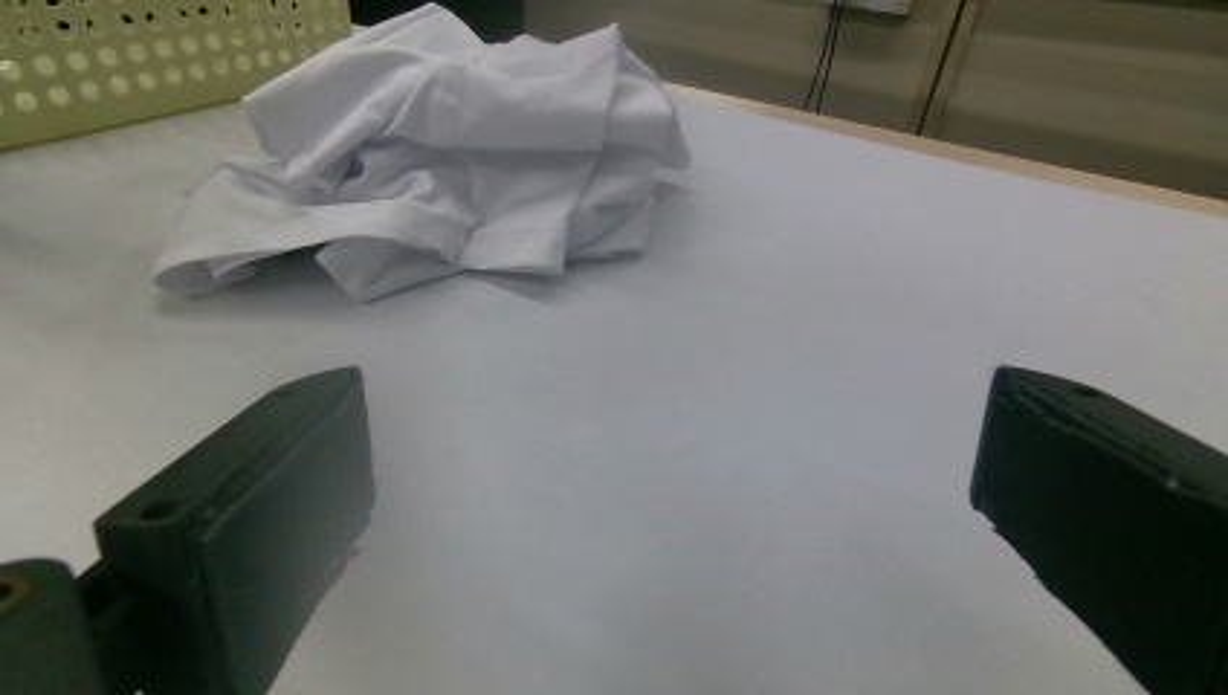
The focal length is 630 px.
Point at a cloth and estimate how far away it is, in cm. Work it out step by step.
Location: (435, 143)
Opposite edges: (214, 175), (676, 116)
Apparent span = sqrt((676 - 214)**2 + (175 - 116)**2) = 466 px
Real span ~ 18.1 cm
Depth = focal length * real span / apparent span = 630 * 18.1 / 466 = 24.5 cm
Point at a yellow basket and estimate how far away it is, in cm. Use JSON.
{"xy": [157, 56], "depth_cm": 37.1}
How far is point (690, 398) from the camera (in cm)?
20.1
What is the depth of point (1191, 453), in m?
0.07
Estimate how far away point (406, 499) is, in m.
0.17
